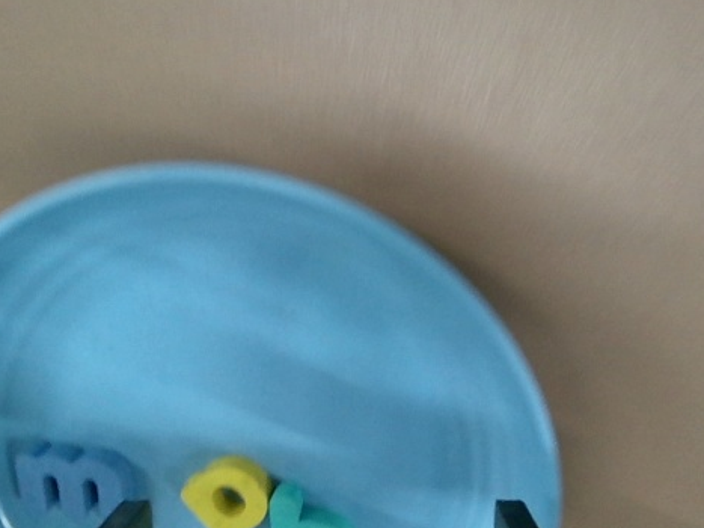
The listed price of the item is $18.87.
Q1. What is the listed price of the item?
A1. The listed price of the item is $18.87.

Q2. fingers to the blue plate seen at (x=254, y=285) how far
Answer in cm.
A2. 6.8 cm

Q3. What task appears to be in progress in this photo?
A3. The gripper appears to be positioned to pick up or place small colourful pieces on a plate.

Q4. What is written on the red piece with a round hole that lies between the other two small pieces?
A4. The piece is yellow, not red, and no writing is visible on it.

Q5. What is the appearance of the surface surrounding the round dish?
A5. The surrounding surface is plain and brownish-tan in colour.

